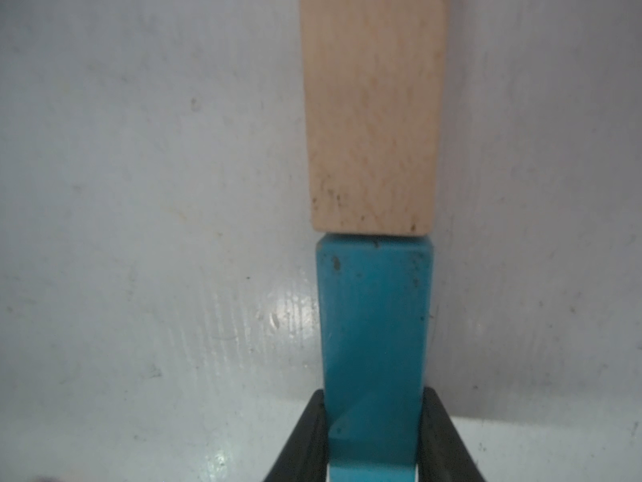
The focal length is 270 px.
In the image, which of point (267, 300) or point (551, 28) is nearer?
point (551, 28)

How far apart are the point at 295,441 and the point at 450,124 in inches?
3.34

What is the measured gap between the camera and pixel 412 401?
0.073 m

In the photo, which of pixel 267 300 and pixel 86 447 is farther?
pixel 86 447

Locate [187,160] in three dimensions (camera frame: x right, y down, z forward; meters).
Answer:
(-0.036, -0.021, 0.078)

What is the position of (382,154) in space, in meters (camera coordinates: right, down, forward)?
(0.014, -0.018, 0.059)

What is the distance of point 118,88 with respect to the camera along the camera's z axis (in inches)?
3.00

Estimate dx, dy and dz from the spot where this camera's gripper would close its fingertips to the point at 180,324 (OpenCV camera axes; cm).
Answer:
(-6.1, -2.7, 0.2)

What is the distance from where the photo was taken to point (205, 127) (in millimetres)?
75

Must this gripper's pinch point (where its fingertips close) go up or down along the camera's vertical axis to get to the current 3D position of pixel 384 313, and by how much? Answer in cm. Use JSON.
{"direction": "up", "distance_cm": 3.5}

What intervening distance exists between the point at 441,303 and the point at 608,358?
0.053 meters

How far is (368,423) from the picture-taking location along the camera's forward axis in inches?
3.00

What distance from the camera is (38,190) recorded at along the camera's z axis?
0.089 m

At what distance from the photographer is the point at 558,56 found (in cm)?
5.7

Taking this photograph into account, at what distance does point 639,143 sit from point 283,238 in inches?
3.65

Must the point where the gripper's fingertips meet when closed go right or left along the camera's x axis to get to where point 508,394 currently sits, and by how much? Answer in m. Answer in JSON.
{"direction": "right", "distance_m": 0.047}

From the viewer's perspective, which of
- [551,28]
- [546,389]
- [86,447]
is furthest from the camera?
[86,447]

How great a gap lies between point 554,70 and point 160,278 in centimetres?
11.9

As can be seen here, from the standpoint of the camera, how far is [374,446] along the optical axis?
0.078 meters

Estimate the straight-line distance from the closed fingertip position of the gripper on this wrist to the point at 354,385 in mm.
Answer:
25

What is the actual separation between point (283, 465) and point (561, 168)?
95mm

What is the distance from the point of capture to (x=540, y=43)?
0.057m

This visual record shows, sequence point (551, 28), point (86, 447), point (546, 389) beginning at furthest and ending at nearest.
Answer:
point (86, 447), point (546, 389), point (551, 28)

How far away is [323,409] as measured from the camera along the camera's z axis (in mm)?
82

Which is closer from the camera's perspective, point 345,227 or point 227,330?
point 345,227

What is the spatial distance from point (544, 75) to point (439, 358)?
0.250 ft

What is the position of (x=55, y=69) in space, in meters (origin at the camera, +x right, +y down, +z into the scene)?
(-0.068, -0.041, 0.078)
